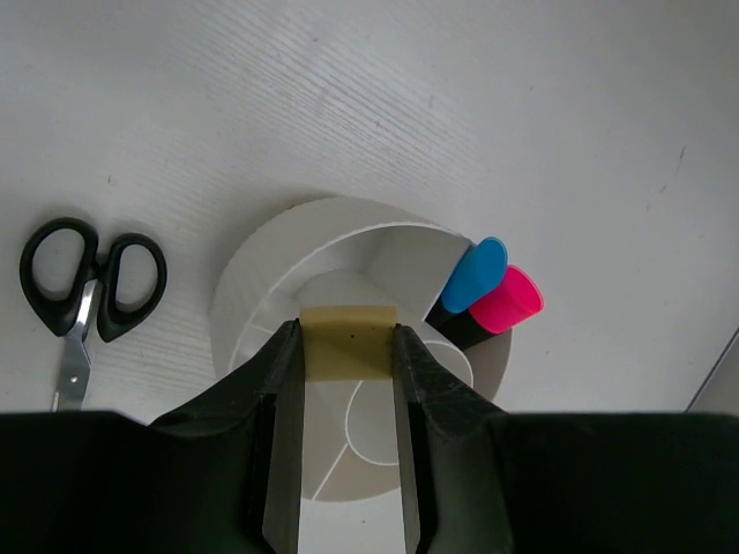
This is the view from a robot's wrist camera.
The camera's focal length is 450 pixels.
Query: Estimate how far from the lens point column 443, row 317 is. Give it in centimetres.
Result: 22.1 cm
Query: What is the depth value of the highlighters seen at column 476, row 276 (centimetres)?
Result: 19.6 cm
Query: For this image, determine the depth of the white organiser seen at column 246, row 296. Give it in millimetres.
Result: 188 mm
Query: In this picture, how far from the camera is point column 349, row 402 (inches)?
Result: 6.7 in
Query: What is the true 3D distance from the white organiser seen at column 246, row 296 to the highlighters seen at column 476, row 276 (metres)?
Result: 0.098 m
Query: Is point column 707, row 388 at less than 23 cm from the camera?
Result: No
